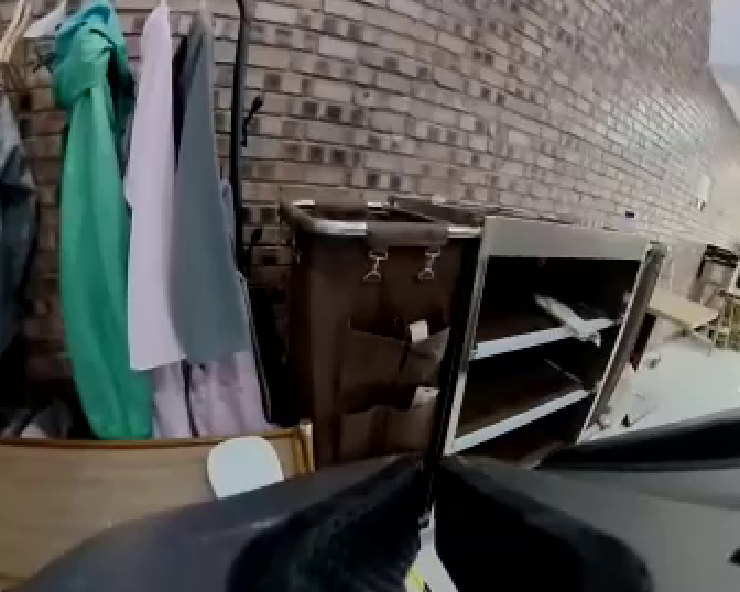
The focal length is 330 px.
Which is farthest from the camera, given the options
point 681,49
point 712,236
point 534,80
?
point 712,236

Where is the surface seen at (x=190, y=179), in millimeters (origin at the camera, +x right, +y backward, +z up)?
(-260, -449, 165)

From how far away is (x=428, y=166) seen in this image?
3.455 feet

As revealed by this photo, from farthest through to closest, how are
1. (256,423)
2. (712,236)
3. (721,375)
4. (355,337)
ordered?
(712,236) > (721,375) > (256,423) > (355,337)

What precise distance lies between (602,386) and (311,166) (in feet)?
4.22

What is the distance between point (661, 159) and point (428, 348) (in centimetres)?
222.1

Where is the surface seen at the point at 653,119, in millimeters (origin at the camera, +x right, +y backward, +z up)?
(1624, -1403, 1078)

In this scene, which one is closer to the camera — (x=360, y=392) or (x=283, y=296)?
(x=360, y=392)

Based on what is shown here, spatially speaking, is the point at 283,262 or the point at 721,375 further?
the point at 721,375

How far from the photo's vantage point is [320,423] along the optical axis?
67.4 cm

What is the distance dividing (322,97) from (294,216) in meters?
0.49

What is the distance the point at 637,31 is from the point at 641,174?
829 millimetres

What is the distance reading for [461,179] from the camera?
3.655 ft

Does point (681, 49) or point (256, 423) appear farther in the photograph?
point (681, 49)

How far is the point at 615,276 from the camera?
38.63 inches

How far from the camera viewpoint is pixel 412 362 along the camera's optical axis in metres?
0.62

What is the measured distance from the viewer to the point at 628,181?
4.902 feet

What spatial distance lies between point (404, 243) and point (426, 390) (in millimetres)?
334

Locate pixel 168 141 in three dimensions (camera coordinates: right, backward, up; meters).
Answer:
(-0.301, -0.443, 0.224)

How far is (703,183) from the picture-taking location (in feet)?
6.36

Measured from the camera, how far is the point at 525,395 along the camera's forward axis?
1.04 m

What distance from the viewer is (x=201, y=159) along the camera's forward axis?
0.44m

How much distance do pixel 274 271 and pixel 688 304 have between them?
211.8cm
